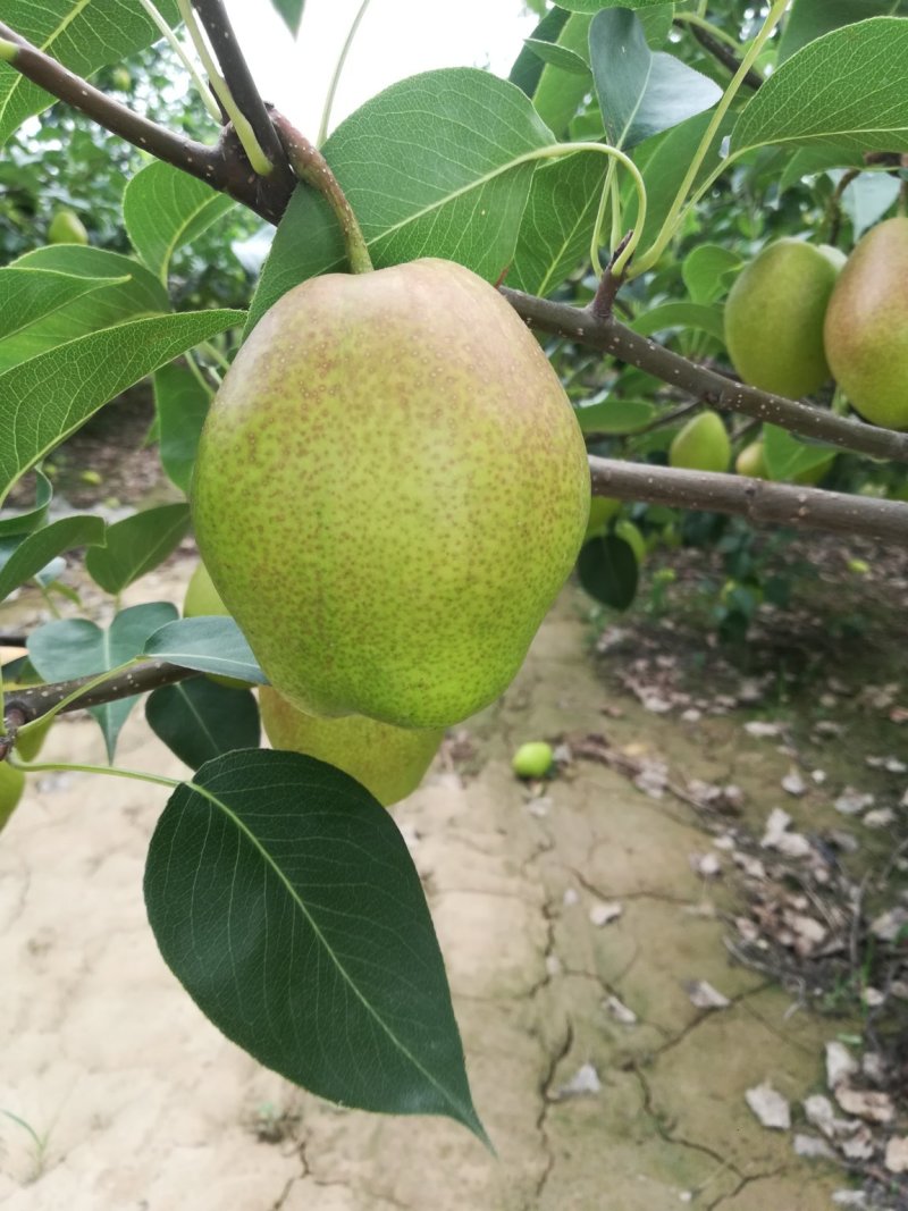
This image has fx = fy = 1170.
Query: how big is the pear stem lengthwise
Result: 0.037 meters
Query: What would the green leaf located at 309,932 measure tip to tip?
Result: 0.114 meters
Query: I'm wondering whether the green leaf located at 309,932 is less wide than 0.1 meters.
Result: yes
Query: What width must the gripper clear to close on the pear stem?
Result: 0.004 meters
Query: Measure the width of the green pear located at 392,492 from the image.
Result: 0.090 meters
